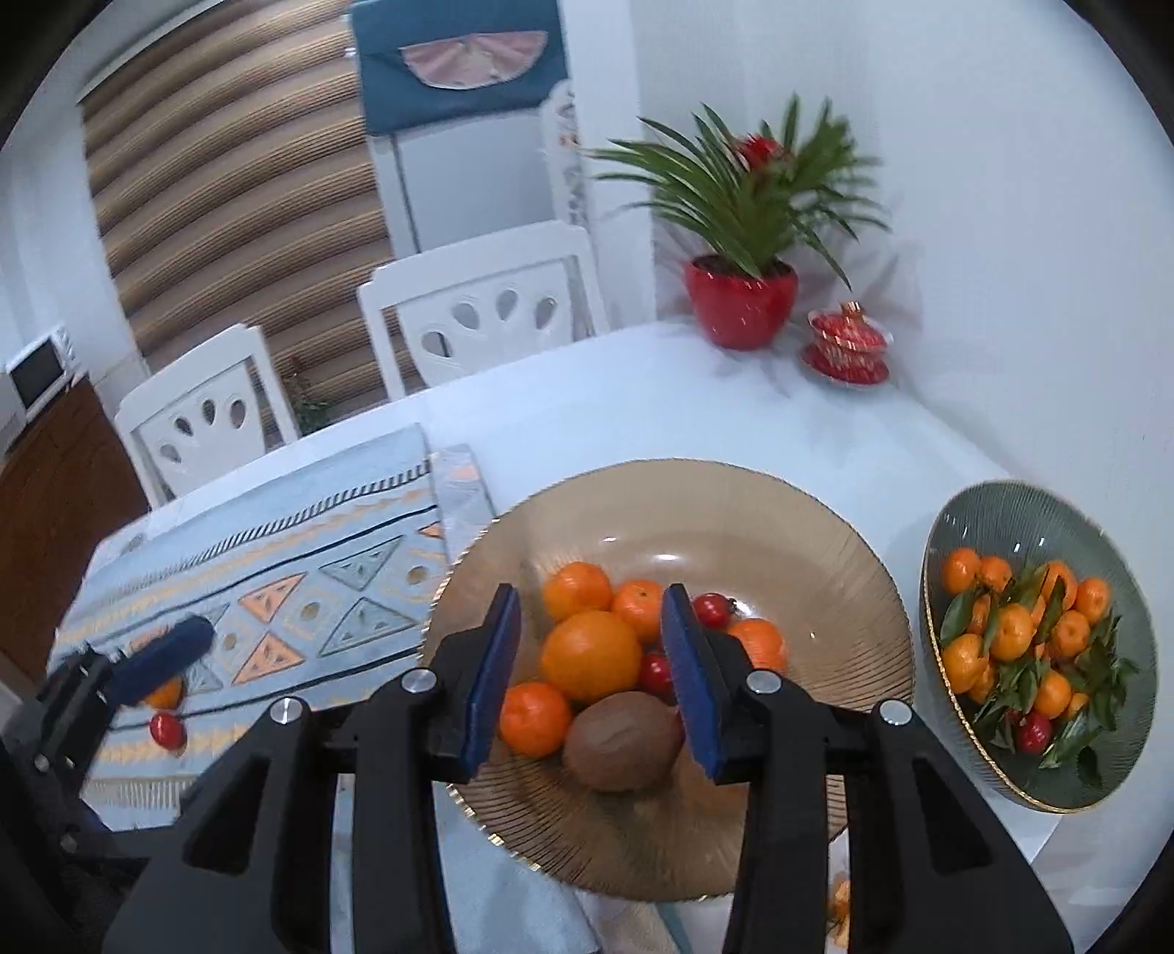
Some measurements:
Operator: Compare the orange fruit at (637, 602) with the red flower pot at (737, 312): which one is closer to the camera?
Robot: the orange fruit
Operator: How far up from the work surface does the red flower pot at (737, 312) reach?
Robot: 4.6 inches
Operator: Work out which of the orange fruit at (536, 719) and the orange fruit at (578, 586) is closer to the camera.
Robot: the orange fruit at (536, 719)
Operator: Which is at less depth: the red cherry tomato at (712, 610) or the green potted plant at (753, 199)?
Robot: the red cherry tomato
